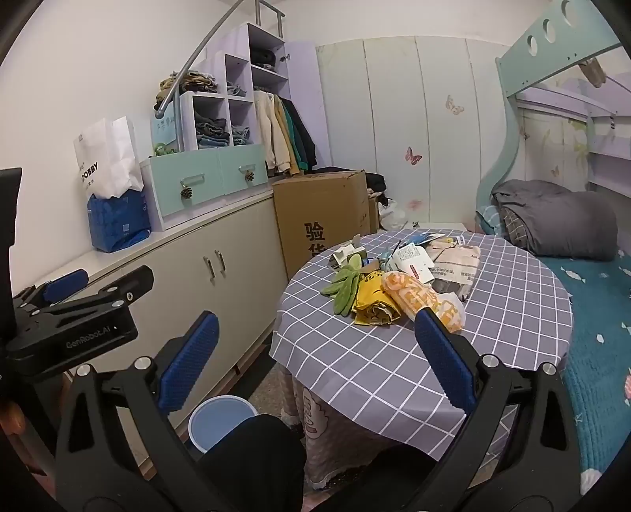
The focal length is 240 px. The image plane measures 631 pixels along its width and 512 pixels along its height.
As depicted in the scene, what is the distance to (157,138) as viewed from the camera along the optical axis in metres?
0.99

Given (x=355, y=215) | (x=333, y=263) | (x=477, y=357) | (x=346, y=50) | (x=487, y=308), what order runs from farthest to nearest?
(x=346, y=50)
(x=355, y=215)
(x=333, y=263)
(x=487, y=308)
(x=477, y=357)

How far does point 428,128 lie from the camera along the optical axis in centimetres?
147.0

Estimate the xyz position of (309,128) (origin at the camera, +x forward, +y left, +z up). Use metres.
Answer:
(1.711, 0.054, 0.873)

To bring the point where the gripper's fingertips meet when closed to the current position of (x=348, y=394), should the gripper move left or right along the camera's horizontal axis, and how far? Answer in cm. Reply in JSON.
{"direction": "right", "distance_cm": 3.4}

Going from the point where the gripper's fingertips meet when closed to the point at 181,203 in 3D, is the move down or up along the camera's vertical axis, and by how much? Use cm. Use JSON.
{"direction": "up", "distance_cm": 20.1}

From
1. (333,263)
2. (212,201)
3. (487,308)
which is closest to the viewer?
(487,308)

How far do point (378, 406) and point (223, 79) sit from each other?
1.45 m

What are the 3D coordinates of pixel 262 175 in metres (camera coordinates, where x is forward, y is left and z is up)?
(1.364, 0.316, 0.391)

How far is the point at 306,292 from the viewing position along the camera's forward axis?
1.444 ft

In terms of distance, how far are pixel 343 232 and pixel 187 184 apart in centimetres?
77.8

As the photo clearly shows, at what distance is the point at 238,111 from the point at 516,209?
174.5cm

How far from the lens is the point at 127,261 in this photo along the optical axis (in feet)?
1.93

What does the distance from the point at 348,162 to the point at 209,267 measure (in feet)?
4.29

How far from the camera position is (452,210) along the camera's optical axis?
1.61 meters

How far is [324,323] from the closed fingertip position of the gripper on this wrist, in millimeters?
237

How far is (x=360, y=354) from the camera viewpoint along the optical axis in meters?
0.28

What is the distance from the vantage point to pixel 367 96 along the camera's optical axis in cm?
153.6

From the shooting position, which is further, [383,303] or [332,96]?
[332,96]

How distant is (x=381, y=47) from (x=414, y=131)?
28.47 inches

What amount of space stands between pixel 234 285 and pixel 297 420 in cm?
71.6

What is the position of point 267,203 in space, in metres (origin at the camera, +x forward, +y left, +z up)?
(1.289, 0.267, 0.215)

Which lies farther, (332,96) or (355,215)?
(332,96)

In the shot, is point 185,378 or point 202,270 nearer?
point 185,378

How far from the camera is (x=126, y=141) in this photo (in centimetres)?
64.2

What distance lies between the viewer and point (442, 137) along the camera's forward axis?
57.12 inches

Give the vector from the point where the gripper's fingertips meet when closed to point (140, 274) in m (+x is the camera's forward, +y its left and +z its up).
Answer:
(0.006, 0.124, 0.014)
